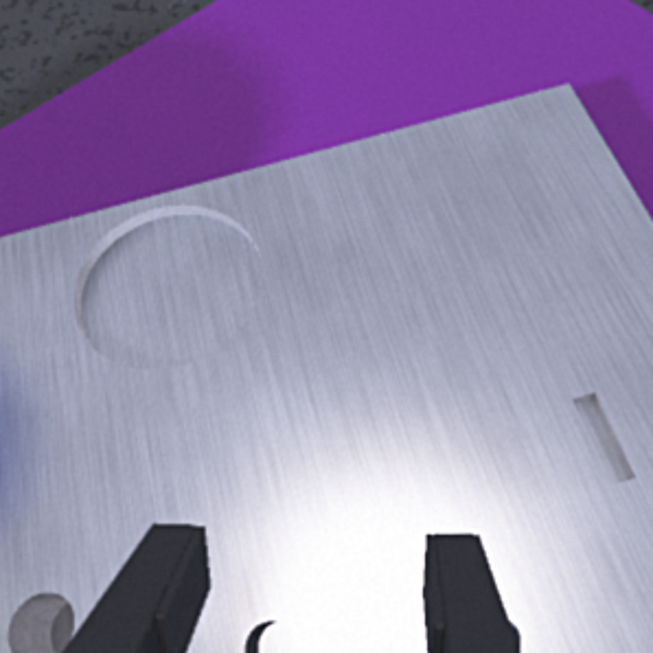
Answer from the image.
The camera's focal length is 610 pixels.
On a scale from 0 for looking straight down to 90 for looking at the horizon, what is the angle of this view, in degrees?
29
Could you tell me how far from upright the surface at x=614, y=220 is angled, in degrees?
90
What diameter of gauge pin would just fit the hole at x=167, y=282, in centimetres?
5
